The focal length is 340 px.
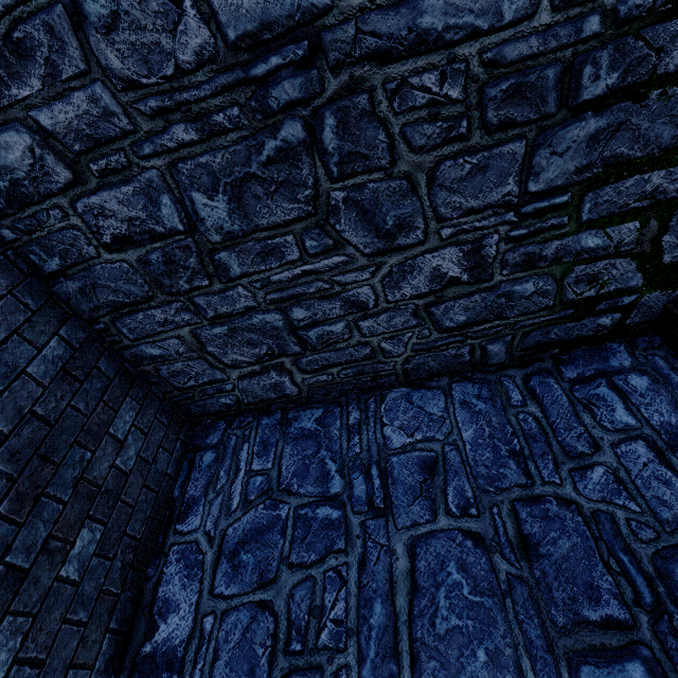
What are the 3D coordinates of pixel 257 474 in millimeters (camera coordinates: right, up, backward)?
(-742, -1237, -3104)

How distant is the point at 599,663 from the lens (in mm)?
1731

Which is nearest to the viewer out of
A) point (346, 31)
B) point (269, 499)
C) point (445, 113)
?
point (346, 31)

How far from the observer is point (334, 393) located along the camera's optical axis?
342 centimetres

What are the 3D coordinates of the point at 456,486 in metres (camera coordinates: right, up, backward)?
(0.87, -1.10, -2.53)

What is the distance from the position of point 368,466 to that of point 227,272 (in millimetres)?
1914

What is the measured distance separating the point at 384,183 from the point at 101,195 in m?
1.73

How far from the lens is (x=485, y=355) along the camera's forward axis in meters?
3.08

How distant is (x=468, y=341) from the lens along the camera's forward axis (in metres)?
2.96

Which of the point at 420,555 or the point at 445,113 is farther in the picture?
the point at 420,555

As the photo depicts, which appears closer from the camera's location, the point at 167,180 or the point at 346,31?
the point at 346,31

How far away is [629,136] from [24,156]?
341 cm

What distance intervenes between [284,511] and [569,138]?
3.20m

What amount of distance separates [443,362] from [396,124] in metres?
2.00

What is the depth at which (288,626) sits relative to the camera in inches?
87.5

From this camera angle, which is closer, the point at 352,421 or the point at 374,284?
the point at 374,284

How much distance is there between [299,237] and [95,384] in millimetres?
2006

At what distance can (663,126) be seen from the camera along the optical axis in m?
1.87

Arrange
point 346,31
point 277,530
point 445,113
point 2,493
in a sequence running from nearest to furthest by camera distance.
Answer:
point 346,31, point 445,113, point 2,493, point 277,530

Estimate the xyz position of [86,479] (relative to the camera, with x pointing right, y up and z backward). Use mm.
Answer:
(-1827, -1015, -2451)

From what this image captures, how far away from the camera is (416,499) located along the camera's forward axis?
100 inches

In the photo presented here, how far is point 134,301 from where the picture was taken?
261 centimetres

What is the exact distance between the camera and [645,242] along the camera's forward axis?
234 centimetres
